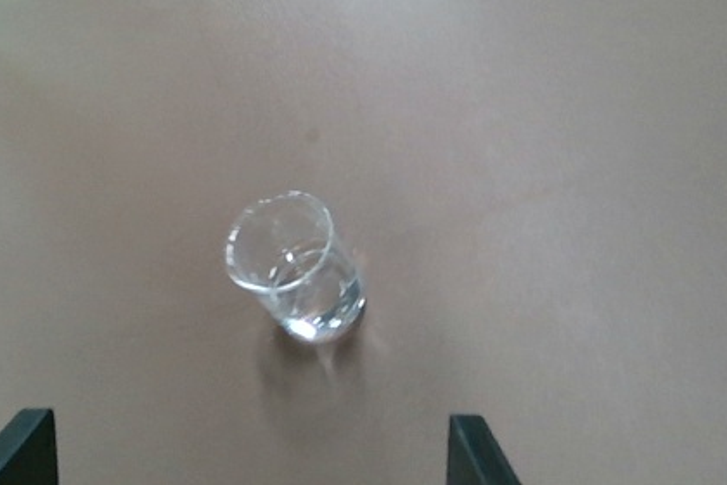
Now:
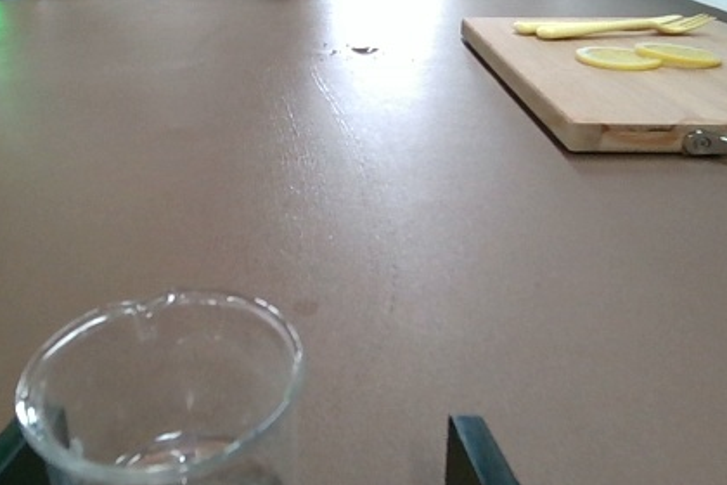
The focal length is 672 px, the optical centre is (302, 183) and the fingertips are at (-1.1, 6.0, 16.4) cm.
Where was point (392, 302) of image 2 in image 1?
[363, 113]
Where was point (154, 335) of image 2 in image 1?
[261, 219]
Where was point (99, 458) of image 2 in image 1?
[264, 275]
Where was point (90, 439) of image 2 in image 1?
[257, 270]
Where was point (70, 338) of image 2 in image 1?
[233, 237]
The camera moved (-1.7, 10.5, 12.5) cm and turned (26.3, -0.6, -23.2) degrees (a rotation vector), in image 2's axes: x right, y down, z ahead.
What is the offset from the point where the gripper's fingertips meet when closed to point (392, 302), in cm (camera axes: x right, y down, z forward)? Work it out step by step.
Same point in image 1: (363, 113)
Lens distortion: small
Without the rotation = (363, 113) rotated by (-26.3, 0.6, 23.2) degrees = (333, 458)
Disparity in y = 458 − 302 = 156 px
Pixels from centre = 458 − 183 = 275 px
Depth = (focal length × move down − pixels from centre × move ahead) / disparity = (672 × 10.5 − 275 × 12.5) / 156 = (7056 − 3437.5) / 156 = 3618.5 / 156 = 23.2 cm
Right of the camera = (x − centre x) × depth / focal length = (392 − 302) × 23.2 / 672 = 3.1 cm
Down from the camera = (y − centre y) × depth / focal length = (302 − 183) × 23.2 / 672 = 4.1 cm
Offset = (right, down, depth) − fingertips = (3.1, 4.1, 23.2) − (-1.1, 6.0, 16.4) = (4.2, -1.9, 6.8) cm
If I closed now, would that point be between the fingertips? no
